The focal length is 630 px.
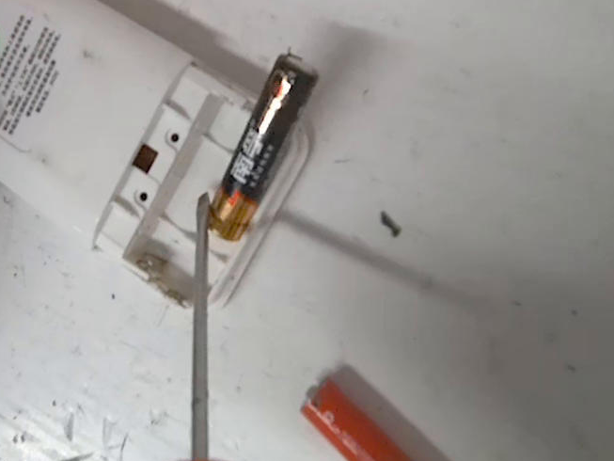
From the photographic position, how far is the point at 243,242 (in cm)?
15.8

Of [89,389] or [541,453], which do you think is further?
[89,389]

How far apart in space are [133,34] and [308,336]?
0.083 metres

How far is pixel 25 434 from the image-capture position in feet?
0.565

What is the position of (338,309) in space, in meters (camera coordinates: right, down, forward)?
(0.006, 0.018, 0.158)

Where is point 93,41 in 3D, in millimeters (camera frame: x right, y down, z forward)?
(-55, -45, 153)

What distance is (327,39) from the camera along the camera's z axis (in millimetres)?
160

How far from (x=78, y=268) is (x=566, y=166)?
0.407 ft

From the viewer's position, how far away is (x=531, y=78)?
15.1 centimetres

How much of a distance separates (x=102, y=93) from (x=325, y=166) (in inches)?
2.29

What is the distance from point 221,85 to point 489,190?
0.066m

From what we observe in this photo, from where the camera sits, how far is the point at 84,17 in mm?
154

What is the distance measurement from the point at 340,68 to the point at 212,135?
3.6 cm

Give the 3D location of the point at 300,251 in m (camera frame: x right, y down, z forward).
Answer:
(-0.003, 0.005, 0.160)

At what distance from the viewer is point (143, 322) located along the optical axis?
16.7cm

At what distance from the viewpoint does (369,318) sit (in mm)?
156

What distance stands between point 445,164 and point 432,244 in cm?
1.8

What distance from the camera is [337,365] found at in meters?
0.157

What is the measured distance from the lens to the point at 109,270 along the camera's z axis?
0.169 meters
